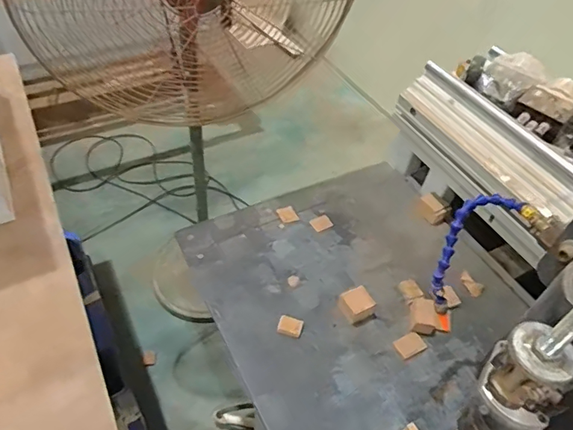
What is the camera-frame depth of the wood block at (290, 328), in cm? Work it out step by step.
Opposite edges: (278, 322), (302, 330)
Real size across the line of sight ≈ 4.5 cm
Apparent size = √((302 - 278)² + (330 - 322)²) = 25 px
Focal length ≈ 460 px
Depth = focal length × real size / apparent size = 460 × 4.5 / 25 = 82.8 cm
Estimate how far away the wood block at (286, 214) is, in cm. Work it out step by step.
Opposite edges: (276, 210), (299, 219)
Real size across the line of sight ≈ 5.4 cm
Apparent size = √((299 - 276)² + (219 - 210)²) = 25 px
Depth = focal length × real size / apparent size = 460 × 5.4 / 25 = 99.4 cm
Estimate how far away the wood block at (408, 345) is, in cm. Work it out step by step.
Opposite edges: (397, 352), (421, 337)
Real size across the line of sight ≈ 5.0 cm
Apparent size = √((421 - 397)² + (352 - 337)²) = 28 px
Depth = focal length × real size / apparent size = 460 × 5.0 / 28 = 82.1 cm
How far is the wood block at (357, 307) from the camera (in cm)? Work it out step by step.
Opposite edges: (348, 289), (365, 319)
Real size across the line of sight ≈ 6.3 cm
Apparent size = √((365 - 348)² + (319 - 289)²) = 34 px
Depth = focal length × real size / apparent size = 460 × 6.3 / 34 = 85.2 cm
